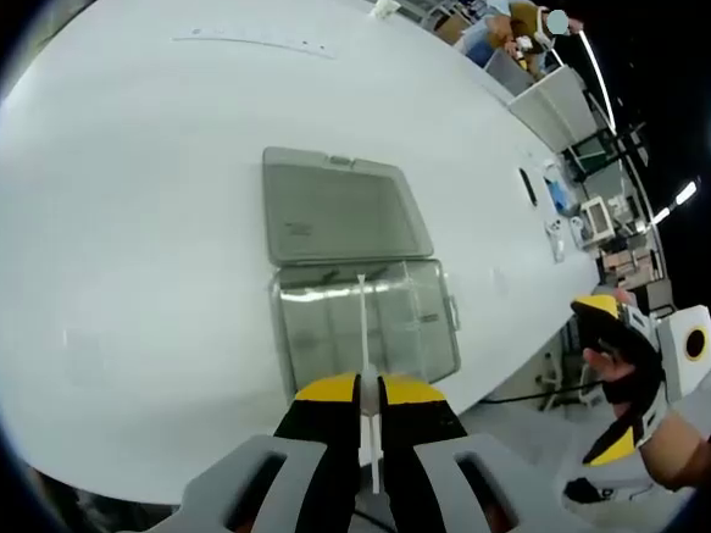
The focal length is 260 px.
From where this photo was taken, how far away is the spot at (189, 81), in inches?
about 8.2 inches

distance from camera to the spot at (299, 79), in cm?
about 29.0 centimeters

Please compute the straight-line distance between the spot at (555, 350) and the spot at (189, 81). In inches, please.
about 134.7 inches

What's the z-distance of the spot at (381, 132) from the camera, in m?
about 0.334 meters

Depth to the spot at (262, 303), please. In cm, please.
about 20.7 centimeters

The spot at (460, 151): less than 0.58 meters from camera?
yes

